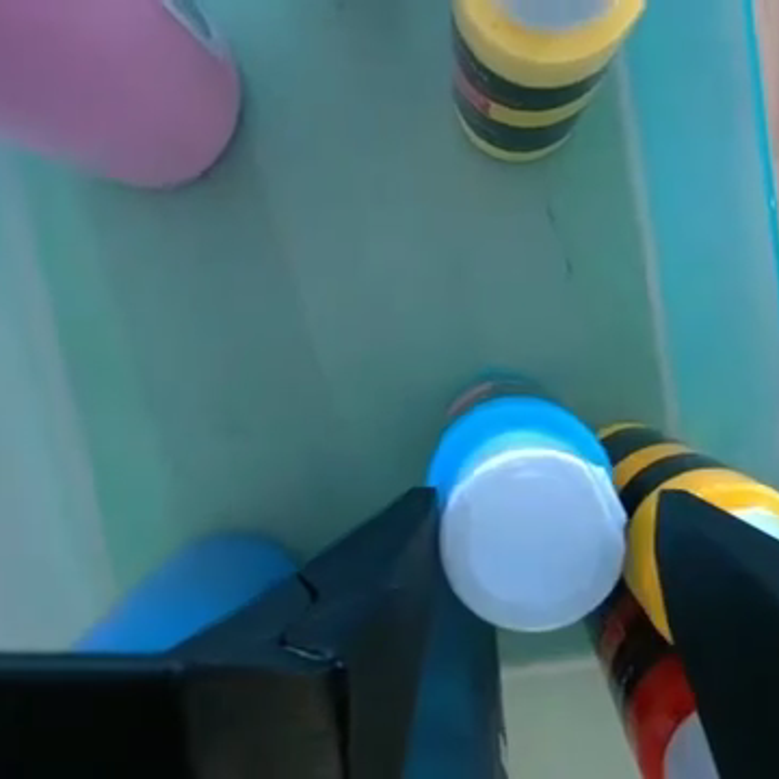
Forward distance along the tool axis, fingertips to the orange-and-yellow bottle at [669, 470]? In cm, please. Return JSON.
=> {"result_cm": 2.7}
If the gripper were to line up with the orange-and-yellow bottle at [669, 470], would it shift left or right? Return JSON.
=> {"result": "right"}
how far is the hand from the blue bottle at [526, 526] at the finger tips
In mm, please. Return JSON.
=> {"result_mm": 13}
